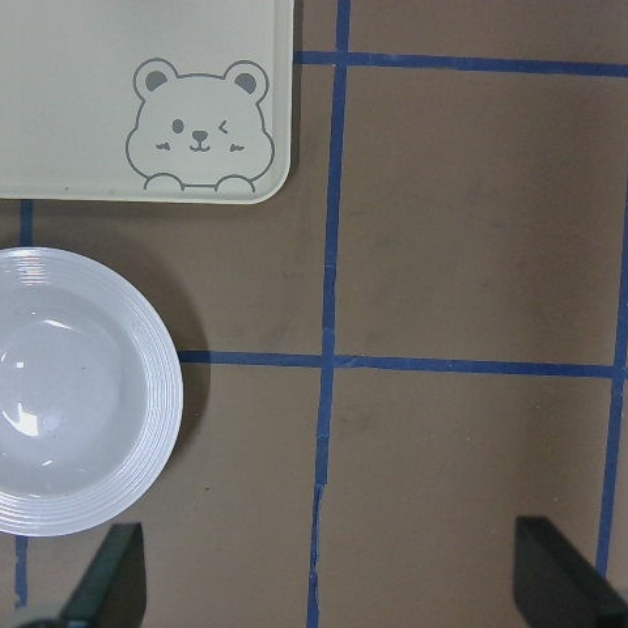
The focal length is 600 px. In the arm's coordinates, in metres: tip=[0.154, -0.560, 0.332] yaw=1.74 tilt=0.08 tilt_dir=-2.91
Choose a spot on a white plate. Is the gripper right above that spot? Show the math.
White plate: pixel (37, 373)
Going straight down, the gripper lands at: (298, 379)
Gap right in the image: about -0.211 m
Gap up in the image: about 0.010 m
Image right, in the arm's axes = (cos(yaw), sin(yaw)) = (cos(1.74), sin(1.74)) = (-0.168, 0.986)
Image up, in the arm's axes = (-sin(yaw), cos(yaw)) = (-0.986, -0.168)
Move = gap right * image right + gap up * image up = -0.211 * (-0.168, 0.986) + 0.010 * (-0.986, -0.168) = (0.026, -0.210) m
Target = tip + move = (0.154, -0.560) + (0.026, -0.210) = (0.180, -0.770) m
Length of the move = sqrt(0.026^2 + (-0.210)^2) = 0.212 m
Lined up (within 0.02 m)? 0.212 >= 0.02, so no
